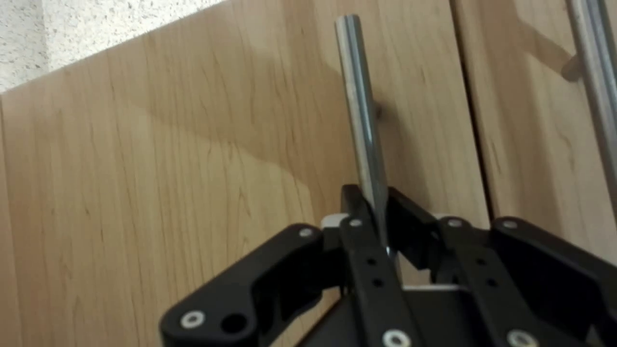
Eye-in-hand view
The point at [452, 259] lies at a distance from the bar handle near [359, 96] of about 8.4 cm.
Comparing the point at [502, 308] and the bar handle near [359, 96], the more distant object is the bar handle near [359, 96].
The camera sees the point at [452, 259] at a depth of 10.0 cm.
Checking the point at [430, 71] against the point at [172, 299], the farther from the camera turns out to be the point at [172, 299].
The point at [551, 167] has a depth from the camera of 16.8 cm.
